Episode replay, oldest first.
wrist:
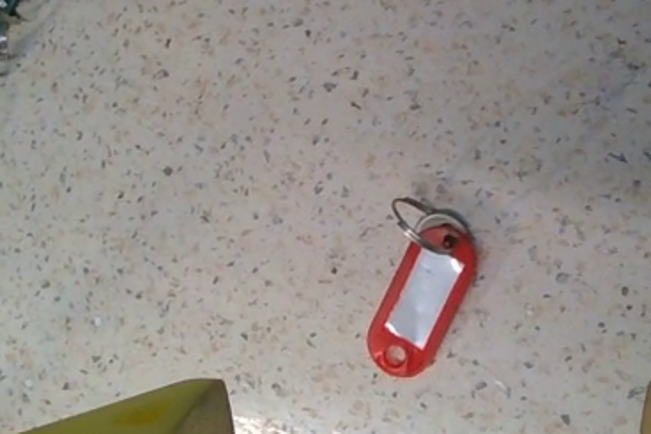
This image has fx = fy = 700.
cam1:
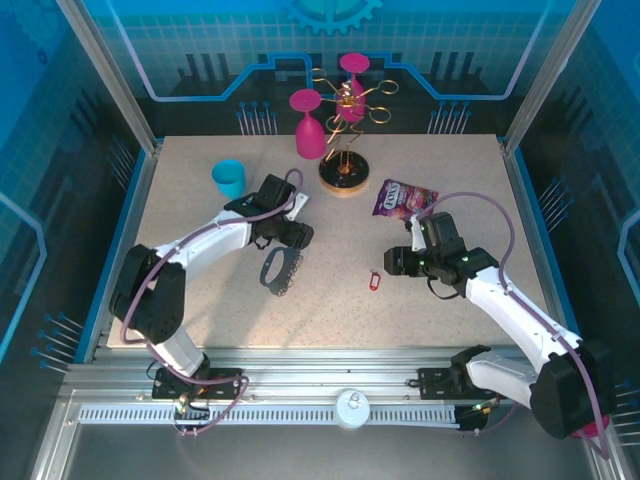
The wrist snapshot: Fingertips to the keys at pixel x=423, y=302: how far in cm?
11.9 cm

